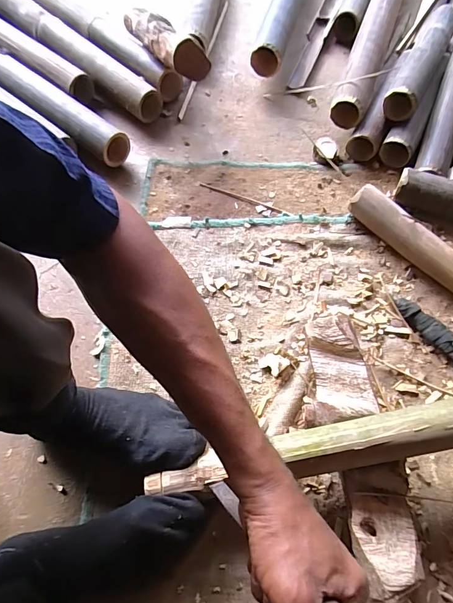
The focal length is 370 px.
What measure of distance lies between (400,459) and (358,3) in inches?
36.12

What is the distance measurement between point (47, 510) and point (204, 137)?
2.159ft

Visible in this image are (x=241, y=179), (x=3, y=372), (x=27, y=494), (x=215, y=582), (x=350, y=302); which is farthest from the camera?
(x=241, y=179)

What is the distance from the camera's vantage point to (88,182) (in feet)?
0.822

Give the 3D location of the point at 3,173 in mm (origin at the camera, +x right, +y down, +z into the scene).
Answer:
(-118, -67, 208)

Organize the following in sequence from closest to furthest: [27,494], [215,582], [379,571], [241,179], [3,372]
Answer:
[3,372], [379,571], [215,582], [27,494], [241,179]

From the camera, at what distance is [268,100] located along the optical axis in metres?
0.758

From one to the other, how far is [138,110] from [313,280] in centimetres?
44.8

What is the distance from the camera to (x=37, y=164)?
21.8 cm

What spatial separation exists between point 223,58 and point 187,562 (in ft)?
2.981

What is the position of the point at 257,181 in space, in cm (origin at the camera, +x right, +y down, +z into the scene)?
(5.8, -21.4, 67.4)

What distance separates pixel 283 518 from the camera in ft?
0.820

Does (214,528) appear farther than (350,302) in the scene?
No

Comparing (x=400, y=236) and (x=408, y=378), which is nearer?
(x=408, y=378)

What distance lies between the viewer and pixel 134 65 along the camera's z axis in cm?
73.5

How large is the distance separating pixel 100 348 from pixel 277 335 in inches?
10.33

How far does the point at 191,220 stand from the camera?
0.641 metres

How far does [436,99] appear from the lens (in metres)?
0.651

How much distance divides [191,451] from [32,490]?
226mm

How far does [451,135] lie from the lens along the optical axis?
2.053 ft

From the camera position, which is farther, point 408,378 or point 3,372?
point 408,378

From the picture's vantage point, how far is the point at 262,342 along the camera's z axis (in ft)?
1.803

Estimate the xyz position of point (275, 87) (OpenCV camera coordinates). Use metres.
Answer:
(0.100, -0.423, 0.754)
